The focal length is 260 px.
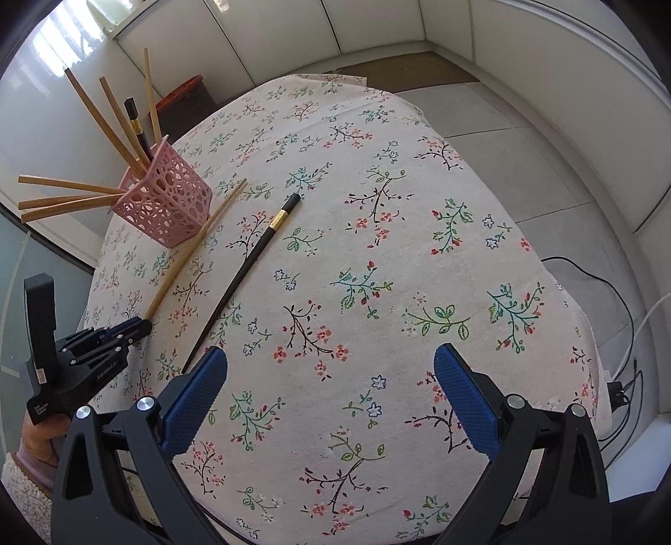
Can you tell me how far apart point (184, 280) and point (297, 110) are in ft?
0.913

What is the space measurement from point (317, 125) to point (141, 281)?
304mm

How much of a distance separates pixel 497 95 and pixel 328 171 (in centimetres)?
84.2

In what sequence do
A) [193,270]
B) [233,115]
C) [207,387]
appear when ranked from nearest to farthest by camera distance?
1. [207,387]
2. [193,270]
3. [233,115]

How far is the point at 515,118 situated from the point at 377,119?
0.646 meters

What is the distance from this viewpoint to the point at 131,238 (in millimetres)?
334

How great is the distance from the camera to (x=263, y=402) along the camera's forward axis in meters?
0.169

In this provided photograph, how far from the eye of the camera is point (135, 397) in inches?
8.15

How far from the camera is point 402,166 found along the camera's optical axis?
216 millimetres

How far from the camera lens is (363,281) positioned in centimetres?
18.5

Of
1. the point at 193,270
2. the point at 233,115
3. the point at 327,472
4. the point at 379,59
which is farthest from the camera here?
the point at 379,59

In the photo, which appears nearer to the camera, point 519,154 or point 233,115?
point 233,115

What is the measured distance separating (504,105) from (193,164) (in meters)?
0.895

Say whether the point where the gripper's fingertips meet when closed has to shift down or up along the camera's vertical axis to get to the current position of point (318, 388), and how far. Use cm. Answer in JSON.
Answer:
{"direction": "down", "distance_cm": 3.9}

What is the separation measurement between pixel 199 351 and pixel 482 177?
0.609 m

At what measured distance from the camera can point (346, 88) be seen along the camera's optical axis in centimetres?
30.8

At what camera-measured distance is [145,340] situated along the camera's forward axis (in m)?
0.234

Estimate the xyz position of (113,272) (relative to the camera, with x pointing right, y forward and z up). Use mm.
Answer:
(-362, 318, 7)

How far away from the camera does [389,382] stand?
0.151 m

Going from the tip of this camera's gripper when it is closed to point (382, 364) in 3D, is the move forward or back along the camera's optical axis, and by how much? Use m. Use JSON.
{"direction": "forward", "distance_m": 0.028}

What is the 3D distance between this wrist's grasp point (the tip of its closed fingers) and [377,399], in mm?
53

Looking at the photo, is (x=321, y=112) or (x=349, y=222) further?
(x=321, y=112)

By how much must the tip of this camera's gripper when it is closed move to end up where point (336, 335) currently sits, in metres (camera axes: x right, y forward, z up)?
(0.002, 0.046, -0.003)

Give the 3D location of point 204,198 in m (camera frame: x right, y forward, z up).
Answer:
(-0.153, 0.275, 0.095)

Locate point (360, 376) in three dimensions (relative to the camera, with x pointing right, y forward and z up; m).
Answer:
(0.019, 0.158, -0.064)

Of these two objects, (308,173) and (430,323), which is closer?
(430,323)

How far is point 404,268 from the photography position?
7.04 inches
